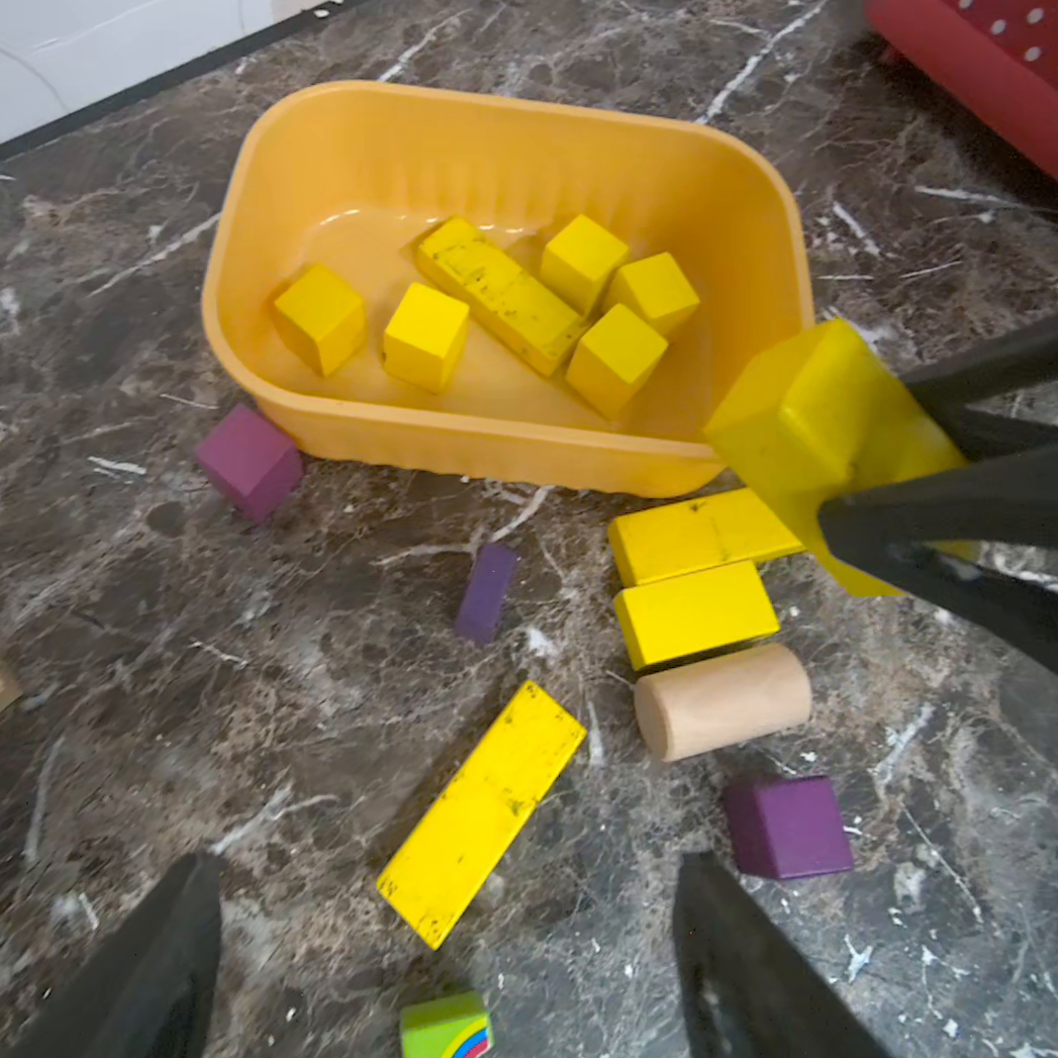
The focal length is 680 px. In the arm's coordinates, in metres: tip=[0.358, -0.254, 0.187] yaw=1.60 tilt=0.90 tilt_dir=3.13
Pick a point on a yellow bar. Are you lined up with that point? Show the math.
Yellow bar: at (477, 815)
Spot straight below the gripper: (423, 858)
Gap right in the image ≈ 0.019 m
Gap up in the image ≈ 0.013 m
Image right, in the arm's axes = (cos(yaw), sin(yaw)) = (cos(1.60), sin(1.60)) = (-0.029, 1.000)
Image up, in the arm's axes = (-sin(yaw), cos(yaw)) = (-1.000, -0.029)
Move = gap right × image right + gap up × image up = 0.019 × (-0.029, 1.000) + 0.013 × (-1.000, -0.029) = (-0.014, 0.019) m
Target = tip + move = (0.358, -0.254) + (-0.014, 0.019) = (0.344, -0.235) m
Length of the move = √((-0.014)² + 0.019²) = 0.024 m
Lined up (within 0.02 m)? 0.024 ≥ 0.02, so no
